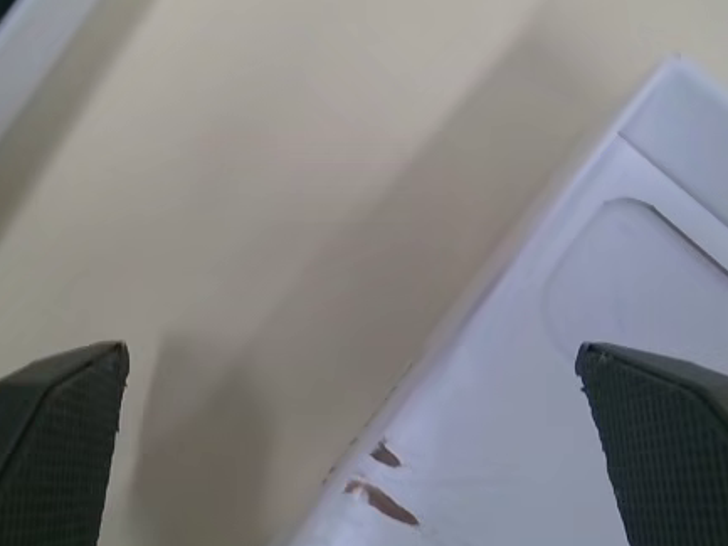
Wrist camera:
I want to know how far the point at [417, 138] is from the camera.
Estimated at 135 millimetres.
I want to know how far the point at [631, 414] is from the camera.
Estimated at 90 millimetres.
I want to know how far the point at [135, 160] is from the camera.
Estimated at 117 millimetres.
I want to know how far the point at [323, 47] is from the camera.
Estimated at 135 millimetres.
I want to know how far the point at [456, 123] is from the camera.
Estimated at 138 millimetres.
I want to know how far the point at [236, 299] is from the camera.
Estimated at 117 millimetres.
